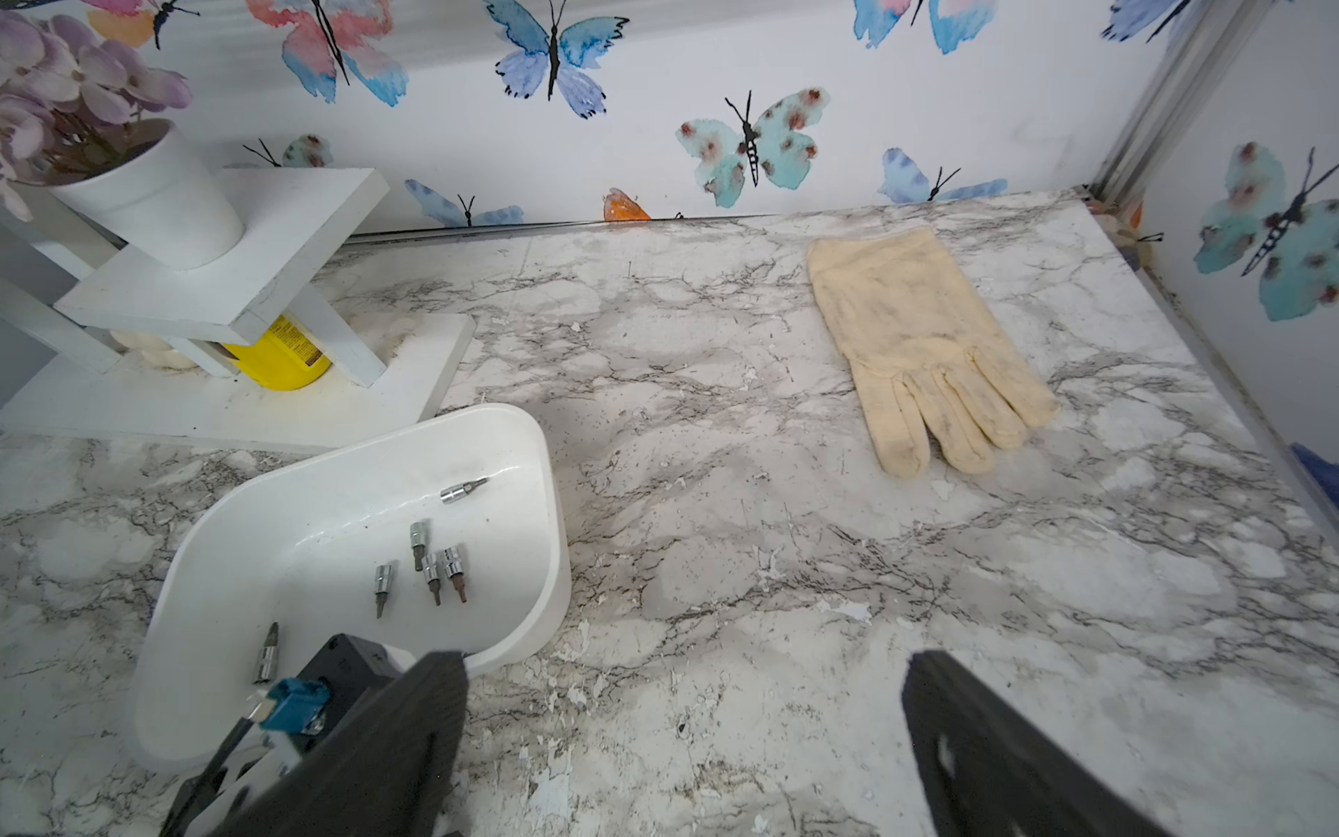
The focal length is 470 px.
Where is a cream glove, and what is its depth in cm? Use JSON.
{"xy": [941, 373], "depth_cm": 36.9}
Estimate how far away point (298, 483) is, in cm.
32.9
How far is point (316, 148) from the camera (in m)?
0.54
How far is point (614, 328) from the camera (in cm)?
45.5
